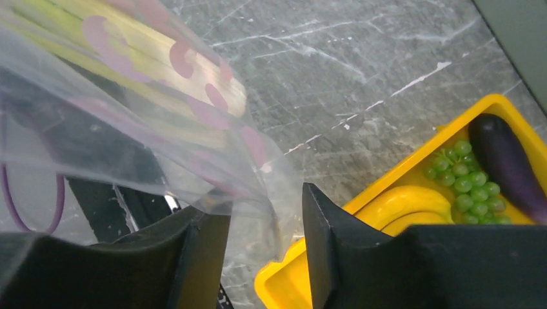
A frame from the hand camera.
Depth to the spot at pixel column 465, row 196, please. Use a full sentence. The distance from the camera to the spot at pixel column 465, row 196 is 0.345 metres.
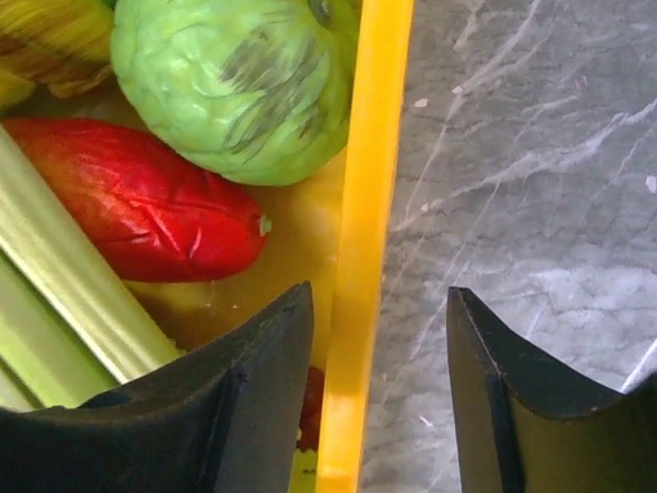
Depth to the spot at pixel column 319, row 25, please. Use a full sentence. The distance from the camera to the spot at pixel column 319, row 25 is 0.136 metres.
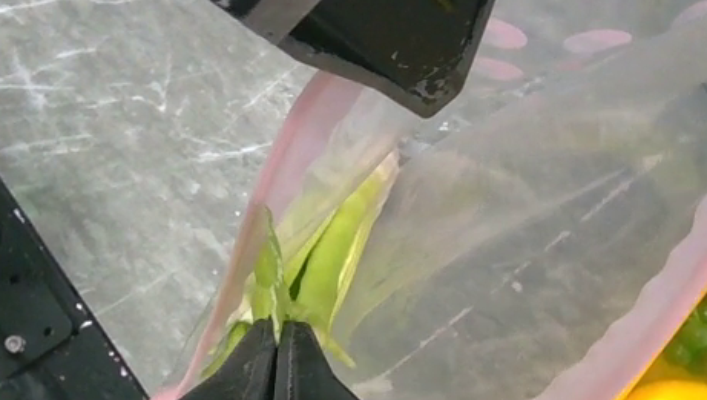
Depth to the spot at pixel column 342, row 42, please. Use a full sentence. The distance from the camera to the spot at pixel column 342, row 42 is 0.134 metres.
